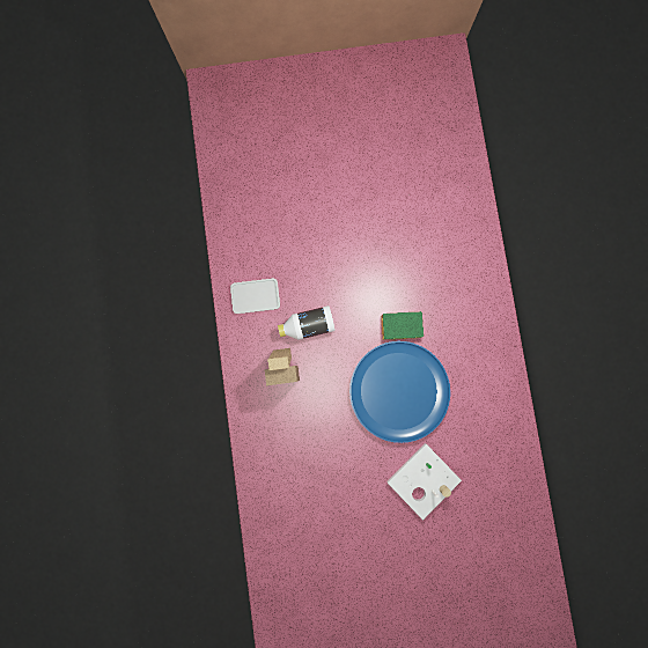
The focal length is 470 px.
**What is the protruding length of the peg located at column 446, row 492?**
27 millimeters.

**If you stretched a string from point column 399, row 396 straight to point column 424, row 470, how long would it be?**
185 millimeters.

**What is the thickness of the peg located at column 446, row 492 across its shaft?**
21 millimeters.

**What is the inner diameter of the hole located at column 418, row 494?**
33 millimeters.

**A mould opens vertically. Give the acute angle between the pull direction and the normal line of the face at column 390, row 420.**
0 degrees.

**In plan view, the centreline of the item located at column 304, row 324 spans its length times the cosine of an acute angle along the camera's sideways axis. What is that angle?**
14 degrees.

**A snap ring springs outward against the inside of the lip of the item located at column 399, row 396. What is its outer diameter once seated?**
240 millimeters.

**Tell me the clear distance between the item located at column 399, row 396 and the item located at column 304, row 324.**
94 millimeters.

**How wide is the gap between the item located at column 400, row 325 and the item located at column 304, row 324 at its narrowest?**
119 millimeters.

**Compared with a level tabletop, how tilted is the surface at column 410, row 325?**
0 degrees.

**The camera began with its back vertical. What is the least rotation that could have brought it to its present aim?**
85 degrees.

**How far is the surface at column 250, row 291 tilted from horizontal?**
0 degrees.

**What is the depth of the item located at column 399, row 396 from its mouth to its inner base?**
16 millimeters.

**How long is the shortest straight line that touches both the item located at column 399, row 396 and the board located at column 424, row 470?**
19 millimeters.

